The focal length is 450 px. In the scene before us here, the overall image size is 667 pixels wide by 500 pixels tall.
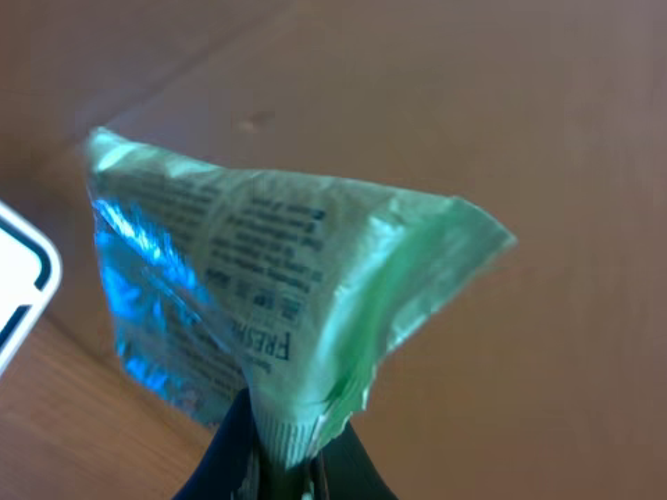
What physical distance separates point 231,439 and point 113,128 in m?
0.24

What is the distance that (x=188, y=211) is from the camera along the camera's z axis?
0.09m

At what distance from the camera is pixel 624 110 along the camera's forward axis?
25.5cm

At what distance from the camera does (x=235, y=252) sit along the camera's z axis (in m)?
0.08

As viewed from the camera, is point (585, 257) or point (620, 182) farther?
point (585, 257)

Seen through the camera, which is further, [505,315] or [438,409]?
[438,409]

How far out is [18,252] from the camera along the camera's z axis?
0.22 meters

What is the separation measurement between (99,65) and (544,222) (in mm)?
277

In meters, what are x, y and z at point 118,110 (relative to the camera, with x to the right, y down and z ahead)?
(-0.124, -0.080, 0.248)

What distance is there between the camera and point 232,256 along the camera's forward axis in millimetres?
80

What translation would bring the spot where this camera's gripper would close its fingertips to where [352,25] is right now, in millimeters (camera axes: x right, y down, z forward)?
(18, -147, 131)

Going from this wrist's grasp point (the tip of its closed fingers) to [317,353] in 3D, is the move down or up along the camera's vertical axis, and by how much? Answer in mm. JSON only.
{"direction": "up", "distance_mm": 18}

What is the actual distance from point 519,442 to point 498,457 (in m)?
0.03

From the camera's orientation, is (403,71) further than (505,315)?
No

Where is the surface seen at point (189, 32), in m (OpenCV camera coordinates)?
(-0.074, -0.113, 0.226)

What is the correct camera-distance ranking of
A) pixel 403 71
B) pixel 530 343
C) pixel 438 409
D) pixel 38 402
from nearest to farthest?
pixel 403 71, pixel 38 402, pixel 530 343, pixel 438 409

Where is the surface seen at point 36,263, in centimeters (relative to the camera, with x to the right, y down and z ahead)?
(-15.9, 0.7, 22.7)

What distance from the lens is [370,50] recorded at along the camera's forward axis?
0.23m

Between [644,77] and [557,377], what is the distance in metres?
0.22

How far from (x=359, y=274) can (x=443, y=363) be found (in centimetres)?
30.8

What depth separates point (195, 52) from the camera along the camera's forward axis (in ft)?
0.76

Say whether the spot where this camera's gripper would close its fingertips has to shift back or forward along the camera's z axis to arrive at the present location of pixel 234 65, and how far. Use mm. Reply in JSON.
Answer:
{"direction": "forward", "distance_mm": 141}

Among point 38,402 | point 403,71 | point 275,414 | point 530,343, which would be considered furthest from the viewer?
point 530,343

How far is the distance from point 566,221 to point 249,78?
8.22 inches

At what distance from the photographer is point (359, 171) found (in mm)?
269

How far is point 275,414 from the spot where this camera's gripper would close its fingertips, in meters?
0.03

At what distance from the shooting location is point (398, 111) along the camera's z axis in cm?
25.0
